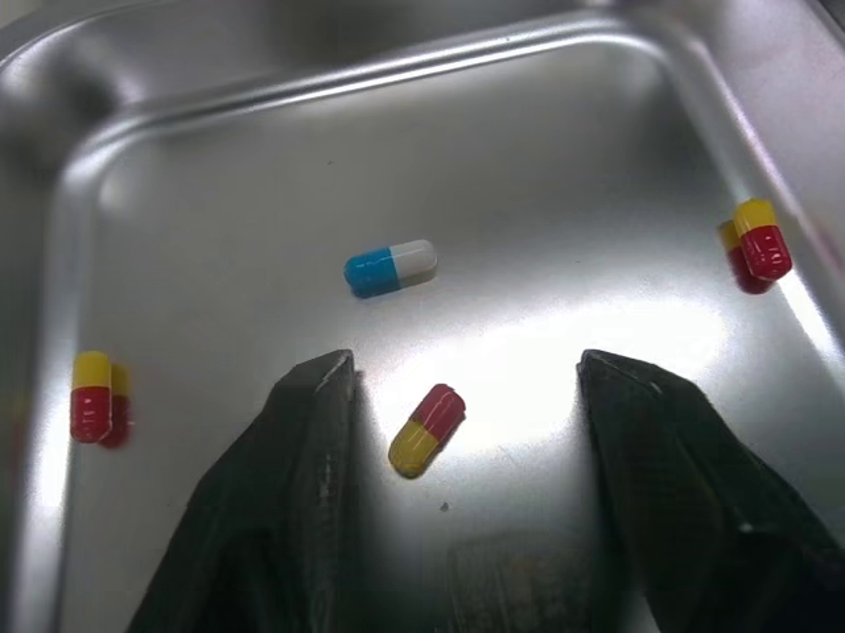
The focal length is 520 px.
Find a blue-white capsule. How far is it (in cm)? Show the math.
Position in the image: (379, 271)
Endpoints: (345, 280), (436, 257)
Apparent size = √((436 − 345)² + (280 − 257)²) = 94 px
Real size ≈ 2.0 cm
Depth = focal length × real size ÷ apparent size = 520 × 2.0 ÷ 94 = 11.1 cm
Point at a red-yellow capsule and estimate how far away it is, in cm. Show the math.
Position in the image: (93, 365)
Endpoints: (91, 351), (91, 442)
Apparent size = 442 − 351 = 91 px
Real size ≈ 2.0 cm
Depth = focal length × real size ÷ apparent size = 520 × 2.0 ÷ 91 = 11.4 cm
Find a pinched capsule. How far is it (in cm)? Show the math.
Position in the image: (439, 414)
Endpoints: (397, 469), (455, 393)
Apparent size = √((455 − 397)² + (469 − 393)²) = 96 px
Real size ≈ 1.8 cm
Depth = focal length × real size ÷ apparent size = 520 × 1.8 ÷ 96 = 9.8 cm
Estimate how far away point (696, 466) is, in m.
0.064
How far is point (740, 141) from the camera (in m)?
0.120
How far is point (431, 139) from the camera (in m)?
0.132
